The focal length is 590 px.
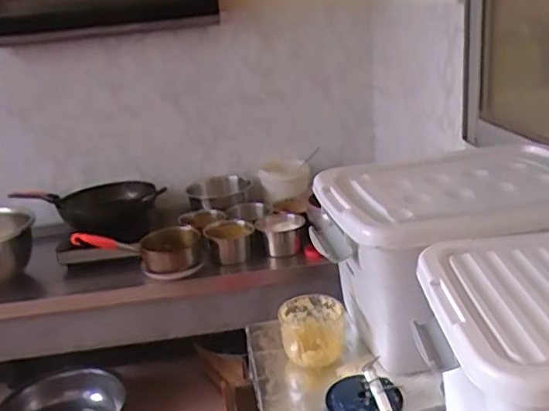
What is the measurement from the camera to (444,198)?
32.88 inches

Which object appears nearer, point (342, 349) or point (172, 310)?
point (342, 349)

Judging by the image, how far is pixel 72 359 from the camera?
2.09 metres

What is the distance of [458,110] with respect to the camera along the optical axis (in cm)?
142.6

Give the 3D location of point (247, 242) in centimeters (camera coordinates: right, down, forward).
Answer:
(-7.8, 10.8, 171.9)

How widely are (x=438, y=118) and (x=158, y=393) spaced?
4.256 feet

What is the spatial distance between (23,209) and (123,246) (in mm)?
565

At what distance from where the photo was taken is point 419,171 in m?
0.93

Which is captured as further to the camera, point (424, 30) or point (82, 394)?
point (82, 394)

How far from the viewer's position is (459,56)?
1.38 meters

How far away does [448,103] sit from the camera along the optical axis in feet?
4.76

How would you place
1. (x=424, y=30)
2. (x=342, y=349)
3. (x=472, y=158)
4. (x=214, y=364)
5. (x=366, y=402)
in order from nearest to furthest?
1. (x=366, y=402)
2. (x=342, y=349)
3. (x=472, y=158)
4. (x=424, y=30)
5. (x=214, y=364)

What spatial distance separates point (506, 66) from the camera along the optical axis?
1.82 metres

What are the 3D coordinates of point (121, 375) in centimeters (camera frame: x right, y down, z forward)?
(-58.0, 64.5, 222.6)

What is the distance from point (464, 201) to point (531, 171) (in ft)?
0.53

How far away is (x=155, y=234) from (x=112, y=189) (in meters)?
0.42

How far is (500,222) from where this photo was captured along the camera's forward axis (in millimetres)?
712

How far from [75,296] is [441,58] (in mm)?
1162

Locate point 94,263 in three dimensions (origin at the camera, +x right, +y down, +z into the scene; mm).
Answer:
(-545, 177, 1776)

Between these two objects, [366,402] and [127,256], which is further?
[127,256]

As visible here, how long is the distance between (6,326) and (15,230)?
11.89 inches

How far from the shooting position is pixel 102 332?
1644 mm

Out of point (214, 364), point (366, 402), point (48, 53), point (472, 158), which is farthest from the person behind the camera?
point (48, 53)
